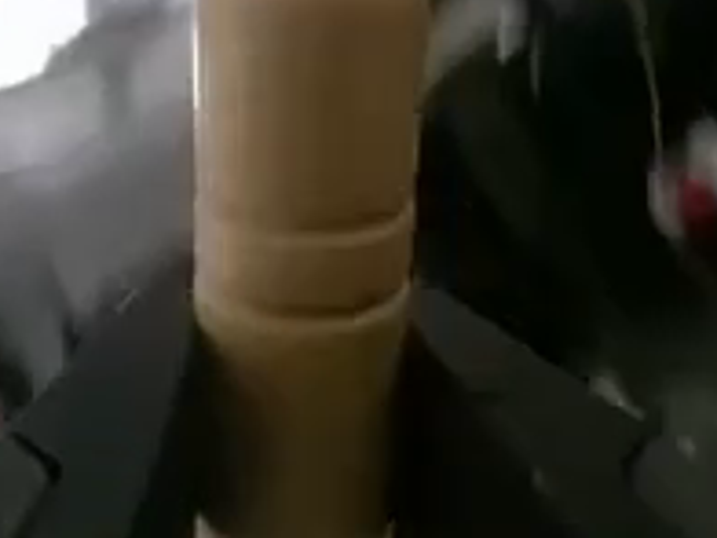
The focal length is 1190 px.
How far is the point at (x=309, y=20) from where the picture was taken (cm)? 7.9 cm
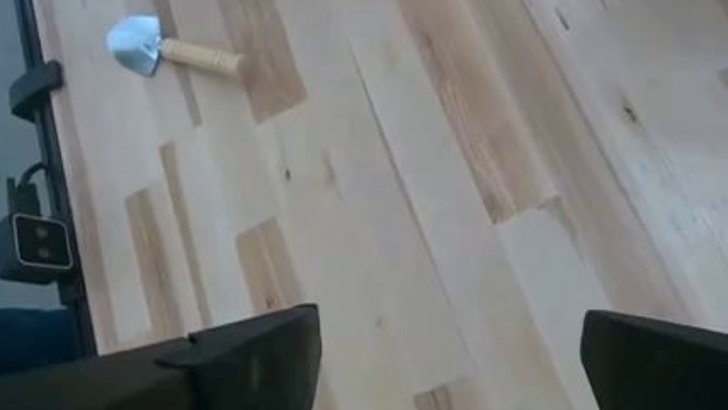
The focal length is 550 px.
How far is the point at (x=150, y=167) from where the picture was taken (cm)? 46.1 cm
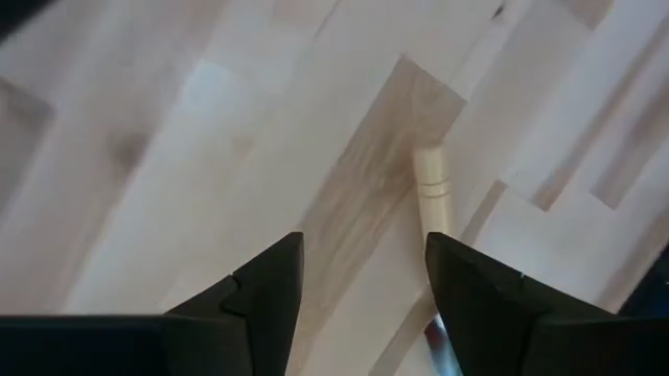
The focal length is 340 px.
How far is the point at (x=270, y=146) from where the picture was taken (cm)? 22.1 cm
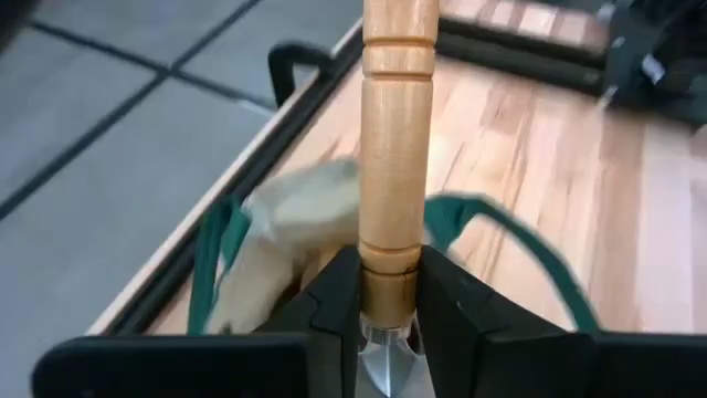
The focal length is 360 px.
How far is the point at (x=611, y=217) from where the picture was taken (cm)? 35.5 cm
